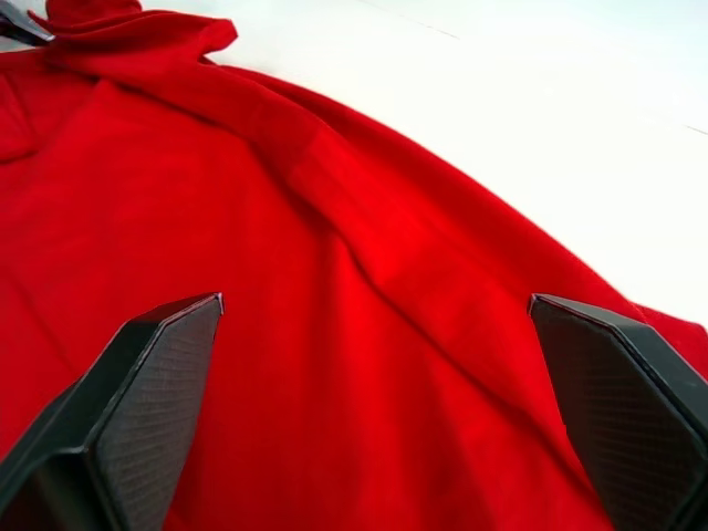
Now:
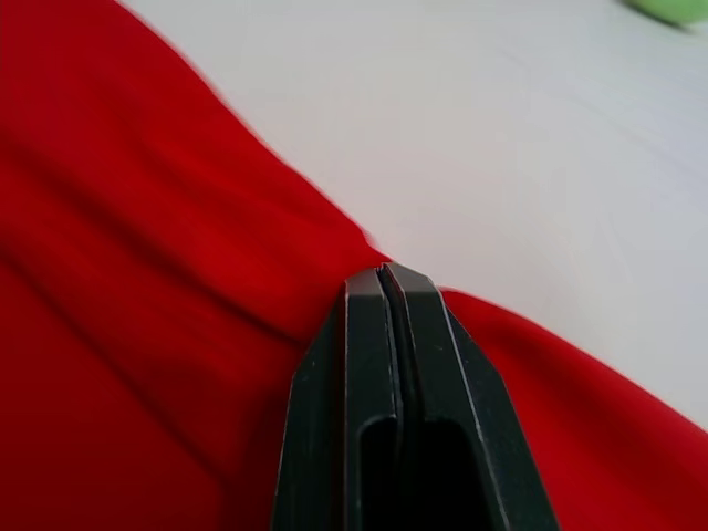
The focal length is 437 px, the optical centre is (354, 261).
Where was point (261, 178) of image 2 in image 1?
[254, 104]
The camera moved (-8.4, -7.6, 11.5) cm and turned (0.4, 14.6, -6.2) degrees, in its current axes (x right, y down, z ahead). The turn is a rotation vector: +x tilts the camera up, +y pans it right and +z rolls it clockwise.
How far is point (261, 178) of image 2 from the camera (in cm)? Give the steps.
Same point in image 1: (254, 104)
Lens distortion: small
Corrected for the turn = (254, 104) rotated by (-0.4, -14.6, 6.2) degrees = (147, 76)
Parallax in x = 147 − 261 = -114 px
Pixels from centre = 147 − 354 = -207 px
Depth = (focal length × move right − pixels from centre × move ahead) / parallax = (437 × (-8.4) − (-207) × 11.5) / (-114) = (-3670.8 − (-2380.5)) / (-114) = -1290.3 / (-114) = 11.3 cm
